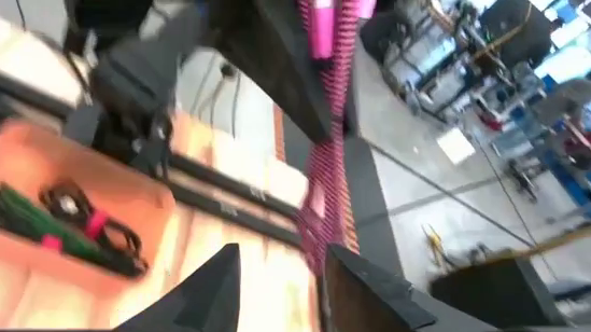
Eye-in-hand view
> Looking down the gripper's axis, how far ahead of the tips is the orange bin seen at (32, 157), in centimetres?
28.6 centimeters
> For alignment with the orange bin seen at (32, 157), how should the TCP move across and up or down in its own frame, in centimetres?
Left 26.0 centimeters; down 4.1 centimeters
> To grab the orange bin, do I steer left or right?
Left
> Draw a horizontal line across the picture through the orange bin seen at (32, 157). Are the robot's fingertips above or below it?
Below
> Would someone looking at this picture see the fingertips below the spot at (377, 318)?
No
